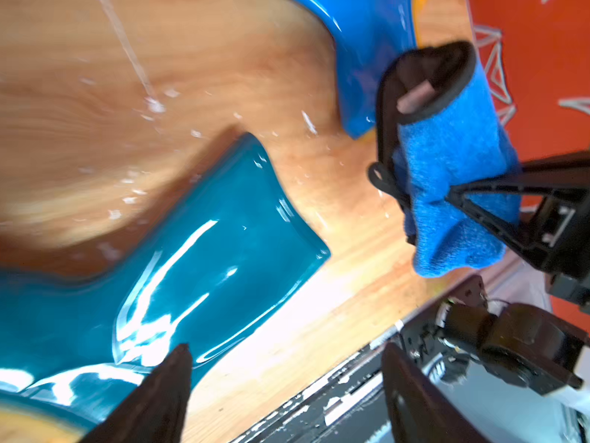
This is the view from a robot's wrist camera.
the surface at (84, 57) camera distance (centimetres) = 22
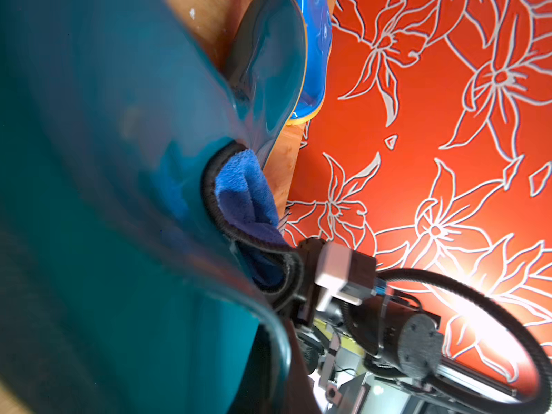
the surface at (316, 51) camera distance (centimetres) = 36
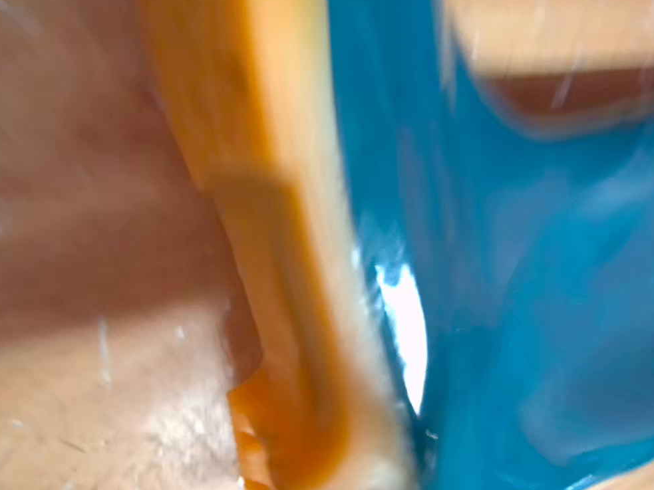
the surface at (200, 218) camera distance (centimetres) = 15
